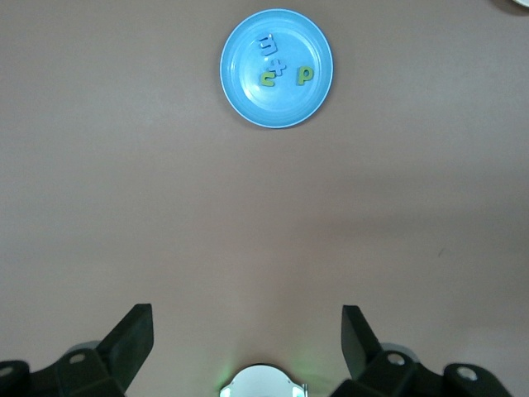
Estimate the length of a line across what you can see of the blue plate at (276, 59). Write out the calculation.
Actual size ≈ 19.9 cm
Edges: (220, 68), (332, 68)
Apparent size = 332 - 220 = 112 px
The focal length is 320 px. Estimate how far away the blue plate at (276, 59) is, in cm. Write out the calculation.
Distance = focal length * actual size / apparent size = 320 * 19.9 / 112 = 56.9 cm
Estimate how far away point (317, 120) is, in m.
0.60
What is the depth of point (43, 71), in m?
0.60
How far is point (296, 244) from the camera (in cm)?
65.5
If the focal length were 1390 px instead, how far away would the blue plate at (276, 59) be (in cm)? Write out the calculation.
Distance = focal length * actual size / apparent size = 1390 * 19.9 / 112 = 247.0 cm
